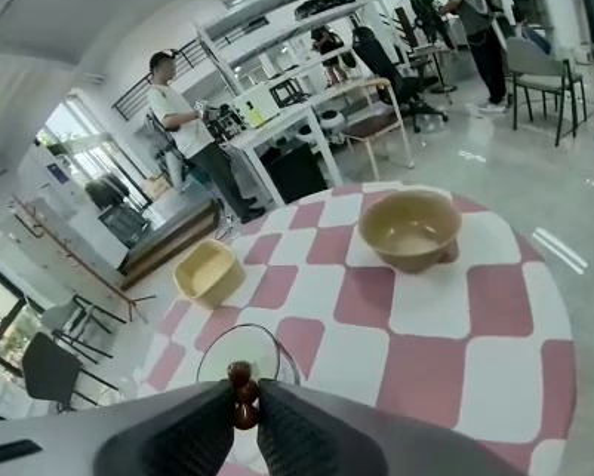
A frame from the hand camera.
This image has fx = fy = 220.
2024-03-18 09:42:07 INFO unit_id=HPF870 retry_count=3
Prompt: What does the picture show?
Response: A gripper holds small reddish-brown round items over a clear container on a checkered table, with people and chairs in the room behind.

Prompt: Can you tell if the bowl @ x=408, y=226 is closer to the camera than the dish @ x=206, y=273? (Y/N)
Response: Y

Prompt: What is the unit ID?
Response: HPF870

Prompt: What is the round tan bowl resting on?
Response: The pink and white checkered table

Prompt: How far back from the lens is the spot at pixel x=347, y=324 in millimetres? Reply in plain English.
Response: Its depth is about 230 millimetres.

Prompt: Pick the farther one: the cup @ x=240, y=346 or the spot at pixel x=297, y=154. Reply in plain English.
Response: The spot at pixel x=297, y=154 is more distant.

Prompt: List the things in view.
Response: Table, bowl, square container, clear container, gripper, chairs, people, coat rack

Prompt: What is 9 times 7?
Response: Nine times seven is 63.

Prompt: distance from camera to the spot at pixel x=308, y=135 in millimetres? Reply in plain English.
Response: Approximately 2300 millimetres.

